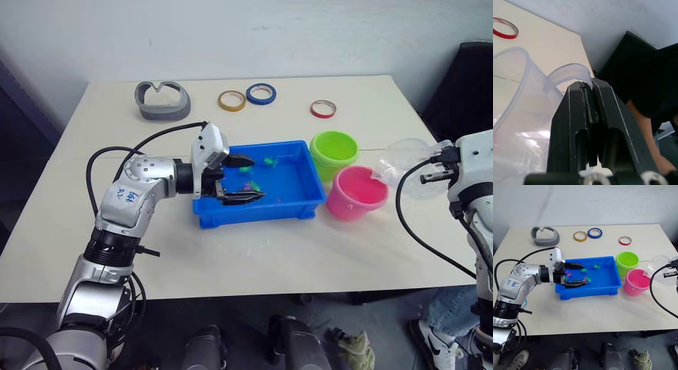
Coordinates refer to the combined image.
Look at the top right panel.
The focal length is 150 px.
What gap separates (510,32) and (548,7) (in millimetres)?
224

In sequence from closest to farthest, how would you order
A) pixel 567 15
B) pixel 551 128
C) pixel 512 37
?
pixel 551 128
pixel 512 37
pixel 567 15

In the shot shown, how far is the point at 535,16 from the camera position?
62.7 cm

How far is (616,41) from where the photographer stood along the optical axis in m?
0.80

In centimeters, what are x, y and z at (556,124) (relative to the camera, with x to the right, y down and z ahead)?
(-1.2, 1.3, 6.0)

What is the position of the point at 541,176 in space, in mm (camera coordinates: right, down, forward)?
(-15, 30, 52)

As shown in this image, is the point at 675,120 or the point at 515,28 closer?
the point at 515,28

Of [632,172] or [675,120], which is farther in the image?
[675,120]

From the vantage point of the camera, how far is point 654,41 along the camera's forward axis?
843 millimetres

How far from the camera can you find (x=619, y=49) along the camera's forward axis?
81.2 cm

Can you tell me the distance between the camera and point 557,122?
6.0 centimetres

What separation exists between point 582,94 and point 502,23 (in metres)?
0.53

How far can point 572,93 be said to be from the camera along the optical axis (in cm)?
6.9

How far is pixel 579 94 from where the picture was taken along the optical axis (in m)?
0.07

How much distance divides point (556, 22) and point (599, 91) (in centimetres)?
66.8

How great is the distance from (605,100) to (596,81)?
17mm

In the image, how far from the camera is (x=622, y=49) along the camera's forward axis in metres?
0.81
